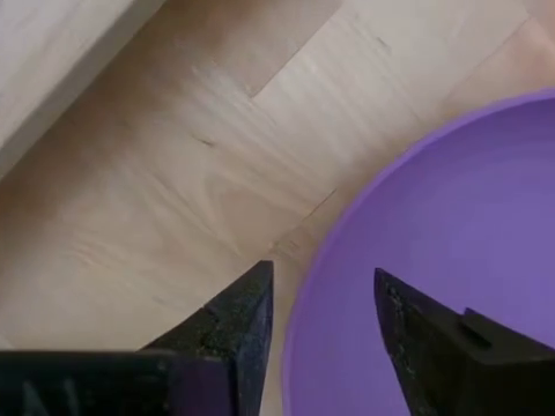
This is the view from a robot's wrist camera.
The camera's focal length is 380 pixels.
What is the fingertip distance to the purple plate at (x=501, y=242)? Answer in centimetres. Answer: 8.0 centimetres away.
